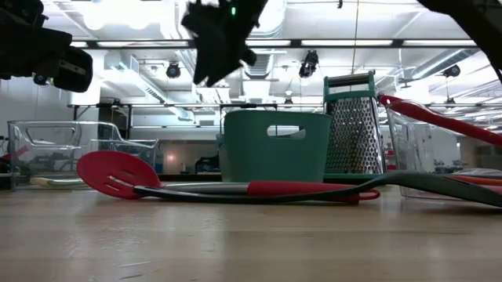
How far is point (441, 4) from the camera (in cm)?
40.5
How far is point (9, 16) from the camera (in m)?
0.294
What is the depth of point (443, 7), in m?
0.406
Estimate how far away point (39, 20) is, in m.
0.357
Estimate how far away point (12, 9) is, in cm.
32.2
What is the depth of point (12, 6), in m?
0.322
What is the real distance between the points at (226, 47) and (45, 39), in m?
0.255
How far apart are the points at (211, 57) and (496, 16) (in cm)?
42.4
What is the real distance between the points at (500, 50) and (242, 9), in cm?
39.0
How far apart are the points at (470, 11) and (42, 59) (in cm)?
58.9
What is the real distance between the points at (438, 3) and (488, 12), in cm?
6.6
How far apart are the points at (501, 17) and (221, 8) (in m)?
0.414
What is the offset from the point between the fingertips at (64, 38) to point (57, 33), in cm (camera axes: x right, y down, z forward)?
-0.5, -0.4, -0.5
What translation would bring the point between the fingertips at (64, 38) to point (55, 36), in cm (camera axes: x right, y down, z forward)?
-0.7, -0.1, -0.5
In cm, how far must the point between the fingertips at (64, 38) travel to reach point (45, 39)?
1.9
